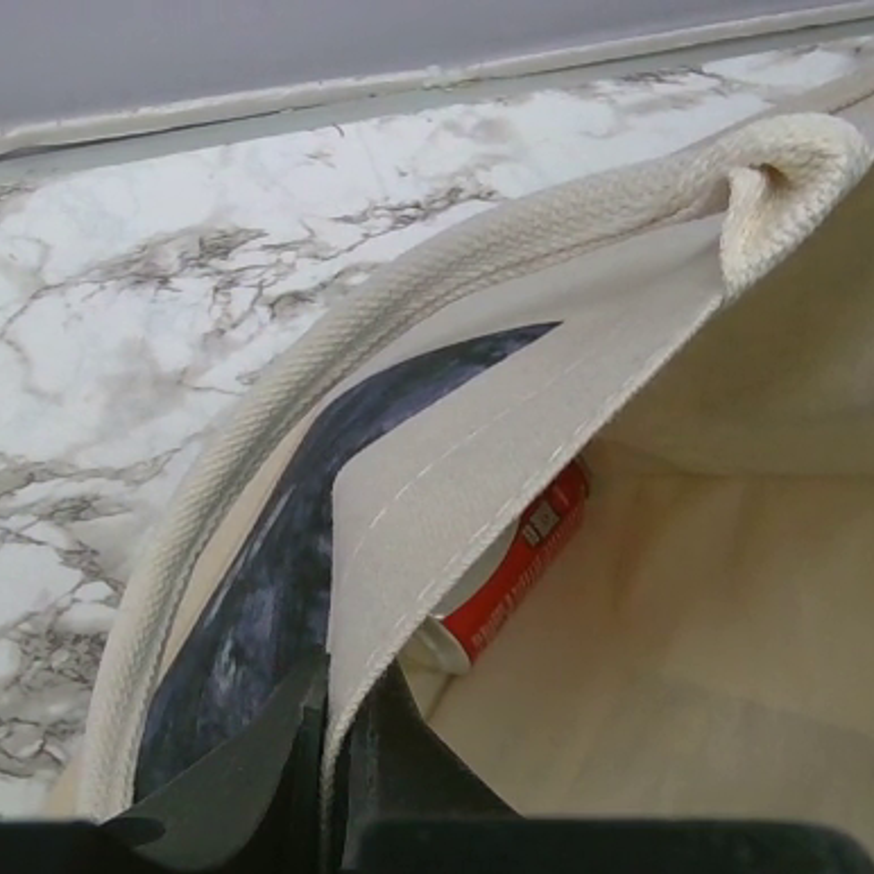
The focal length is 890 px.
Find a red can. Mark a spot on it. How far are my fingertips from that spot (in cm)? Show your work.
Where the fingertips would meet: at (345, 666), depth ≈ 14.9 cm
Red can: at (474, 612), depth ≈ 38.3 cm
Ahead = object depth - fingertip depth = 38.3 - 14.9 = 23.4 cm
Right of the fingertips ≈ 4.4 cm
Down from the fingertips ≈ 0.6 cm
Straight-line distance = sqrt(ahead^2 + right^2 + down^2) = sqrt(23.4^2 + 4.4^2 + 0.6^2) = 23.8 cm
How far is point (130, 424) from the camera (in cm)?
46.6
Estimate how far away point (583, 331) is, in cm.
14.0
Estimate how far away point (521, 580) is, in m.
0.40
